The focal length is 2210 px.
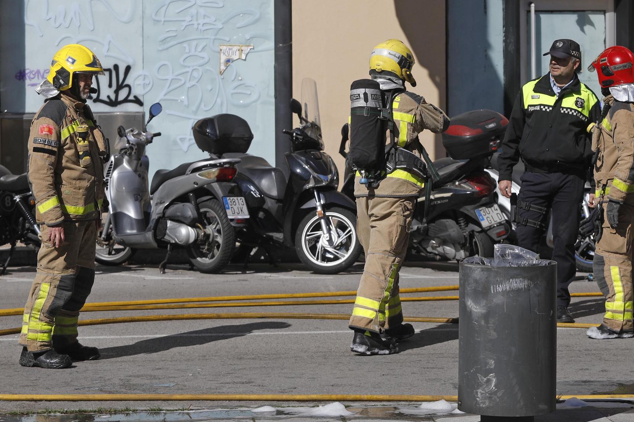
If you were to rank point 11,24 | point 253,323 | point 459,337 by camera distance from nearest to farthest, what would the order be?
1. point 459,337
2. point 253,323
3. point 11,24

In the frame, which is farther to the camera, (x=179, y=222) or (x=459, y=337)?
(x=179, y=222)

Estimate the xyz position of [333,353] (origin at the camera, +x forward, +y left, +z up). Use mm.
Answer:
(13940, -105, -900)

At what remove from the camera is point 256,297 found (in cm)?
1822

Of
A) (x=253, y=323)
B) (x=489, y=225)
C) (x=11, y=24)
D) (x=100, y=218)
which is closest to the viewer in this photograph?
(x=100, y=218)

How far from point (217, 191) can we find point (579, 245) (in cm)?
352

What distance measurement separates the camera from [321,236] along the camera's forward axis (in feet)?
70.0

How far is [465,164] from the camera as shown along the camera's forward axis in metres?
20.8

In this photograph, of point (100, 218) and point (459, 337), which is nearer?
point (459, 337)

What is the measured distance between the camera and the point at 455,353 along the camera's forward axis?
14.0 m

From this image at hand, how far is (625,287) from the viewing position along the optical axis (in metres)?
14.7

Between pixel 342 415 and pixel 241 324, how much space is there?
571cm

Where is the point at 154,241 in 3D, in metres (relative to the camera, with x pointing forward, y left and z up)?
(21.65, 1.59, -0.30)

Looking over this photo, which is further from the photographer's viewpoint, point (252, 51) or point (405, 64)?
point (252, 51)

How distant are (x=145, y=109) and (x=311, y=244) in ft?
26.6

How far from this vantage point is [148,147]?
2919 centimetres

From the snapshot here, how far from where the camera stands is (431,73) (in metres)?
29.0

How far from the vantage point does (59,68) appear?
1318cm

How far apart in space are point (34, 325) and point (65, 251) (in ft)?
1.55

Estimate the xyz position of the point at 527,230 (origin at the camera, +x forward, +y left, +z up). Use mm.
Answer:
(15787, -1507, -137)

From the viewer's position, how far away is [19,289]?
65.2 feet

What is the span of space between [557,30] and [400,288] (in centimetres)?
1064

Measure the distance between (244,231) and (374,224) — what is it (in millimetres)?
8330
